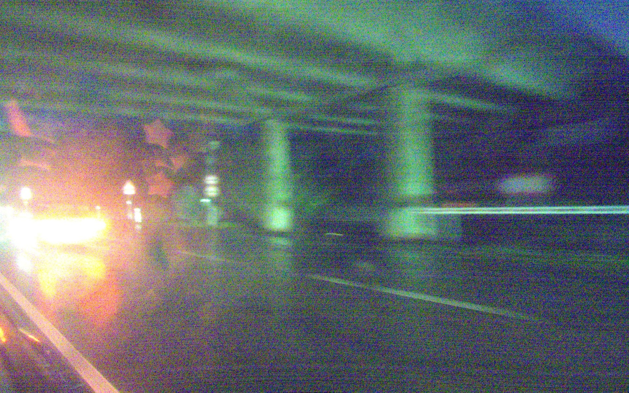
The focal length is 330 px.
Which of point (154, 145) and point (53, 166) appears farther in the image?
point (53, 166)

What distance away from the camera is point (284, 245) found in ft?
51.1

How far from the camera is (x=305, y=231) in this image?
1568 centimetres

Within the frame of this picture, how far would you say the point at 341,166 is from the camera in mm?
24283

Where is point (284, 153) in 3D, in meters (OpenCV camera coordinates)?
(-1.22, -1.97, 15.91)

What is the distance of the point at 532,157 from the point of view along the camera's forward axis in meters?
16.7

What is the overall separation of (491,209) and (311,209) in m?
13.6

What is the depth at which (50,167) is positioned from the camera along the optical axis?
59.6 m

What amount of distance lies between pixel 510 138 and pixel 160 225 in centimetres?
2127

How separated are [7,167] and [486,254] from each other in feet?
283

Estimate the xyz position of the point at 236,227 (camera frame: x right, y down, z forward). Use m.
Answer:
(-4.17, 1.76, 18.67)

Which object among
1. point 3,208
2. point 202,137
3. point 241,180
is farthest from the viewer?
point 3,208

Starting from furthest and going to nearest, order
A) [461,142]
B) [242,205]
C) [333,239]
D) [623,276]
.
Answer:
[242,205] → [461,142] → [333,239] → [623,276]

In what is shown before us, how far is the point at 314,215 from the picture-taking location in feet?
69.2

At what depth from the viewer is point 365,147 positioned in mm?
27808

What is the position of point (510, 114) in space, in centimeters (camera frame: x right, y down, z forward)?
(1100, -432, 1792)

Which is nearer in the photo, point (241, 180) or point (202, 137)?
point (241, 180)

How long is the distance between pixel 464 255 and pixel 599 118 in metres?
13.8

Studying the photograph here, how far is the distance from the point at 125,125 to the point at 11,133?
40.3 m

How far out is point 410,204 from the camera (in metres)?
11.3

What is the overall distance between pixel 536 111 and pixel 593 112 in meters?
2.45

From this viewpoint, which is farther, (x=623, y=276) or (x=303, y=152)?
(x=303, y=152)

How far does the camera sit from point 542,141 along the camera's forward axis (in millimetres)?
18087
